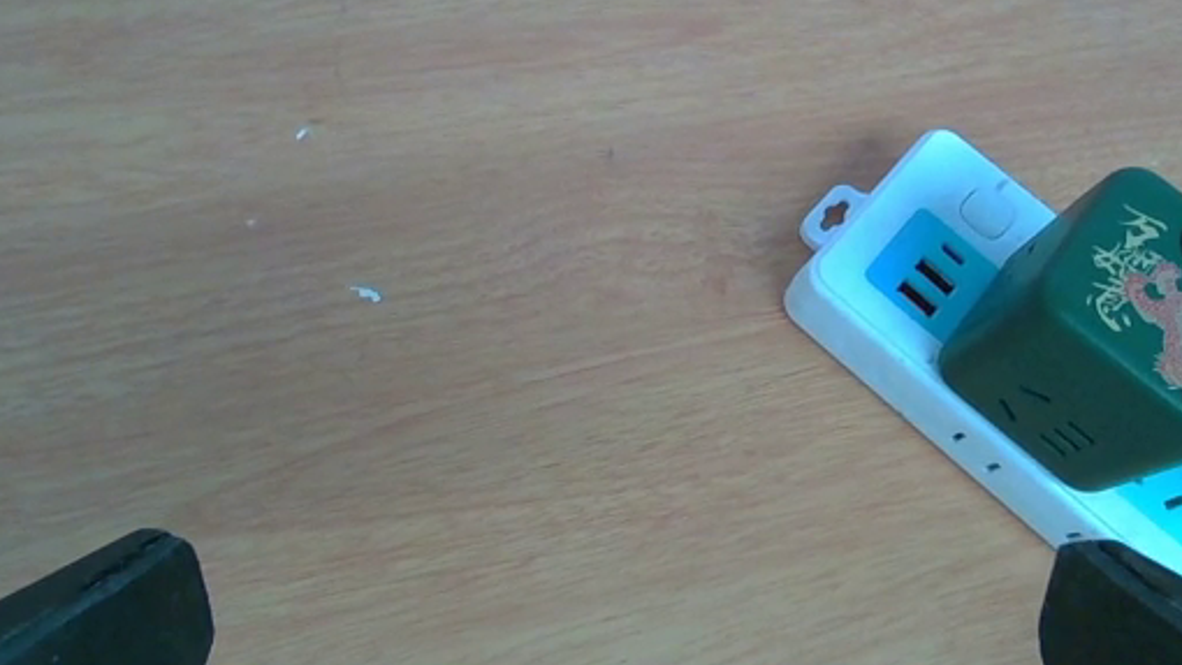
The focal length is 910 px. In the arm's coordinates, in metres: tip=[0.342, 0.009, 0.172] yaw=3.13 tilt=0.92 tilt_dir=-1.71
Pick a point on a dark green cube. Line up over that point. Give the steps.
Dark green cube: at (1125, 344)
Where the gripper would land: (533, 662)
Error right in the picture ≈ 0.124 m
Error up in the picture ≈ 0.063 m
Picture right, in the arm's axes = (cos(yaw), sin(yaw)) = (cos(3.13), sin(3.13)) = (-1.000, 0.012)
Picture up, in the arm's axes = (-sin(yaw), cos(yaw)) = (-0.012, -1.000)
Move = error right * picture right + error up * picture up = 0.124 * (-1.000, 0.012) + 0.063 * (-0.012, -1.000) = (-0.125, -0.062) m
Goal = tip + move = (0.342, 0.009) + (-0.125, -0.062) = (0.217, -0.053) m
Length of the move = sqrt((-0.125)^2 + (-0.062)^2) = 0.140 m
Already lined up (within 0.02 m)? 0.140 >= 0.02, so no
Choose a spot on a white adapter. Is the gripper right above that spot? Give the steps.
White adapter: at (884, 307)
Where the gripper would land: (533, 662)
Error right in the picture ≈ 0.095 m
Error up in the picture ≈ 0.096 m
Picture right, in the arm's axes = (cos(yaw), sin(yaw)) = (cos(3.13), sin(3.13)) = (-1.000, 0.012)
Picture up, in the arm's axes = (-sin(yaw), cos(yaw)) = (-0.012, -1.000)
Move = error right * picture right + error up * picture up = 0.095 * (-1.000, 0.012) + 0.096 * (-0.012, -1.000) = (-0.096, -0.095) m
Goal = tip + move = (0.342, 0.009) + (-0.096, -0.095) = (0.246, -0.086) m
Length of the move = sqrt((-0.096)^2 + (-0.095)^2) = 0.135 m
Lined up (within 0.02 m)? 0.135 >= 0.02, so no
